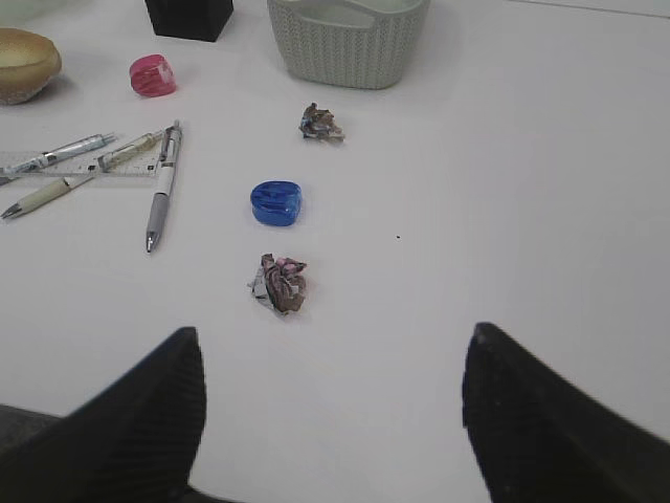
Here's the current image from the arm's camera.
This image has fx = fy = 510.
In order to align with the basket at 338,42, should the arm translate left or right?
Looks like right.
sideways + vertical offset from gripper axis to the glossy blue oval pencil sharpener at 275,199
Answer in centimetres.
The alignment correction needed for the glossy blue oval pencil sharpener at 275,199 in gripper coordinates is 4.1 cm to the left and 7.7 cm down.
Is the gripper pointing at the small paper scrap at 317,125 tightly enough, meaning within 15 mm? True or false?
False.
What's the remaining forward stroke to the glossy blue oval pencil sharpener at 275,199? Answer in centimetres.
About 29.5 cm.
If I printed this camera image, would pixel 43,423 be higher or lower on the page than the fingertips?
In the camera image, pixel 43,423 appears lower than the fingertips.
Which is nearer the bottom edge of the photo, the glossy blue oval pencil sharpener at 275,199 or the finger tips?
The finger tips are nearer the bottom of the photo than the glossy blue oval pencil sharpener at 275,199.
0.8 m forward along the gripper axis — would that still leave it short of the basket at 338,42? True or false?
False.
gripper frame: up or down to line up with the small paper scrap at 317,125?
In the gripper frame, pointing straight at the small paper scrap at 317,125 requires the gripper to move down.
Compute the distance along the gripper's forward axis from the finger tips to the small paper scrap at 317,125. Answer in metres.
0.366 m from the fingertips.
